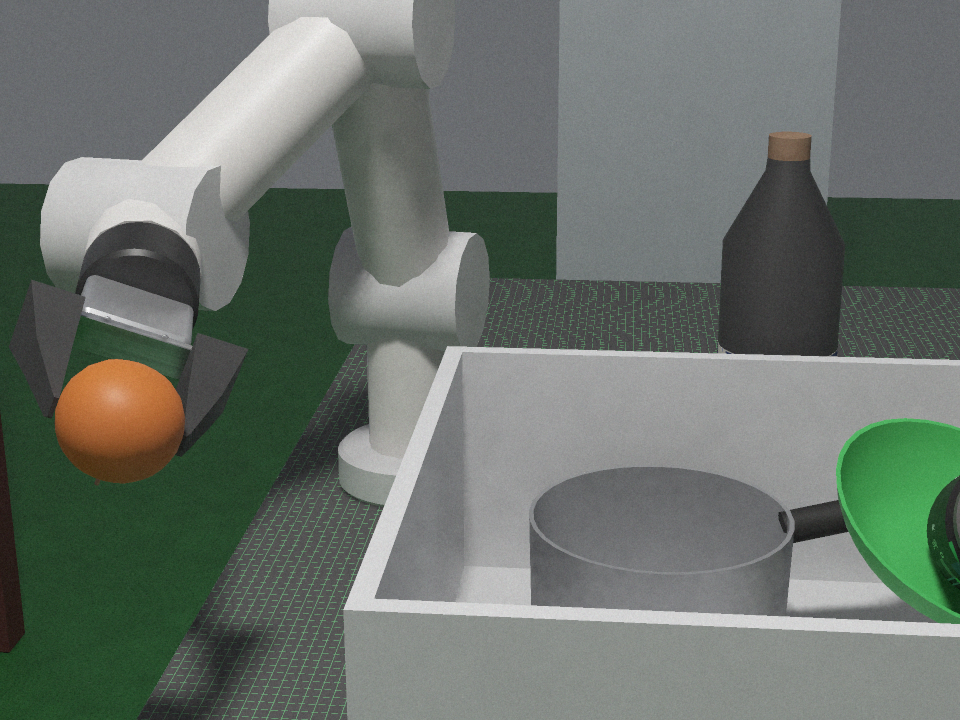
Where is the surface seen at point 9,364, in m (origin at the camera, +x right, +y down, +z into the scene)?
(-1.133, 0.011, 3.591)

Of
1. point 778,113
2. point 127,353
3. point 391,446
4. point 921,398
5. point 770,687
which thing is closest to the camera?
point 770,687

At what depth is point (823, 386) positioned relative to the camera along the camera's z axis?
103.5 cm

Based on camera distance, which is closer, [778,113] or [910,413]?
[910,413]

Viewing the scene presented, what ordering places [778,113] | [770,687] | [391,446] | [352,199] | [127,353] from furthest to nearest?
1. [778,113]
2. [391,446]
3. [352,199]
4. [127,353]
5. [770,687]

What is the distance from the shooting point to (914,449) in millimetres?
956

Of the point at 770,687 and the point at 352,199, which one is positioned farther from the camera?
the point at 352,199

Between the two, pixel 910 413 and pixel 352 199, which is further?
pixel 352 199

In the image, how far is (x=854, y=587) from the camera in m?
1.071

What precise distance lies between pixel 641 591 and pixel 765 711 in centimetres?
20.9

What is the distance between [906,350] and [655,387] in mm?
649

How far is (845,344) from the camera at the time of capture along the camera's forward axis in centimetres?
162.4

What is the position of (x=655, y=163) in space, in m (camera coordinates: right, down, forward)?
(0.344, -0.385, 2.925)

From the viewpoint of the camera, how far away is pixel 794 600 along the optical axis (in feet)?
3.453

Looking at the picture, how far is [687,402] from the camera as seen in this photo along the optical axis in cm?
104.9

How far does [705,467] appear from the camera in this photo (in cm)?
106.3

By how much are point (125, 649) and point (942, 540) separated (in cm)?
167.0

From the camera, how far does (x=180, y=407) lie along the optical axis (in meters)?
0.769

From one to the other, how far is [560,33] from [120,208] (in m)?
2.016

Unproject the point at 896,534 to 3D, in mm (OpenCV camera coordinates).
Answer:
(258, 108, 925)

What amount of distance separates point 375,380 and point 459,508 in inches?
7.51

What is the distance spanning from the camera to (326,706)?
92.8cm

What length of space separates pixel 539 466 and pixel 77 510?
188.5 cm
